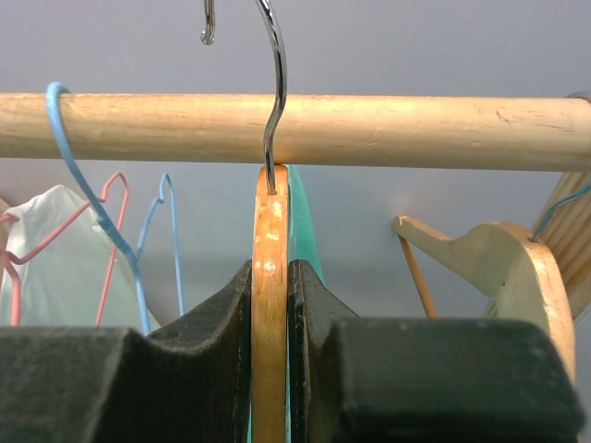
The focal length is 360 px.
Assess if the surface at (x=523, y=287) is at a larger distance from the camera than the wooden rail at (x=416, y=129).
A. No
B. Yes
B.
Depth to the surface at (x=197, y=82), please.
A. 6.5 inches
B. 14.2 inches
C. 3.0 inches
B.
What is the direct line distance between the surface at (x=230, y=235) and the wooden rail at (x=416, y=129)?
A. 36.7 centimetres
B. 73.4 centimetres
A.
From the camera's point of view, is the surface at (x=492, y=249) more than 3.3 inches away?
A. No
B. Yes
B.
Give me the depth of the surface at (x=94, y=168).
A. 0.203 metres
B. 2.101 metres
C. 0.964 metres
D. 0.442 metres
D.
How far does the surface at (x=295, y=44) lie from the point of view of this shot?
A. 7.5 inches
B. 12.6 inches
B.
